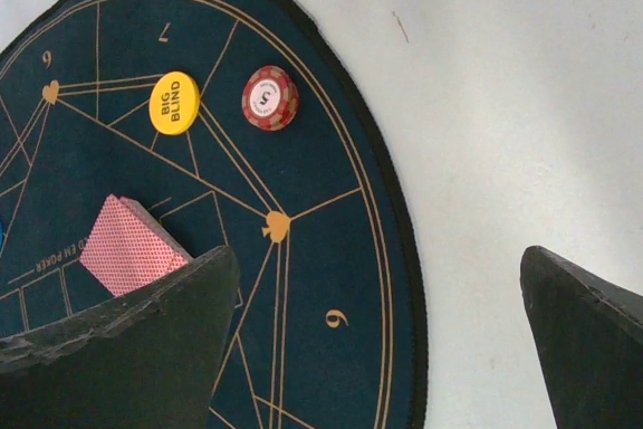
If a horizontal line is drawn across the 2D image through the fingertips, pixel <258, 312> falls below it.
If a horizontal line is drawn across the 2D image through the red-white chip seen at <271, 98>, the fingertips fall below it.
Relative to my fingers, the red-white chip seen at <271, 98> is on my left.
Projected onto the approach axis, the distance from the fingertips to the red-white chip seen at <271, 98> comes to 7 in.
